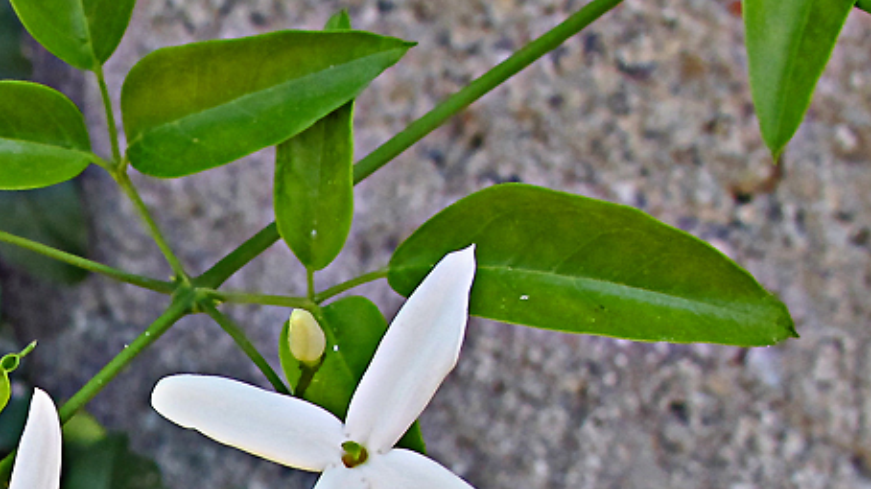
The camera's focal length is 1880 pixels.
**Question:** The small green leaflet located at [593, 271]: more than 400 mm from the lens or not?
[A] Yes [B] No
**Answer:** B

**Question:** Compute the depth of point [589, 296] in camera coordinates.
[A] 163 mm [B] 79 mm [C] 38 mm
**Answer:** A

**Question:** How far from the camera would you say point [93, 25] is?
[A] 124 mm [B] 185 mm [C] 410 mm [D] 275 mm
**Answer:** B

**Question:** I want to know how far point [495, 238] is from the camera.
[A] 170 mm [B] 363 mm
**Answer:** A

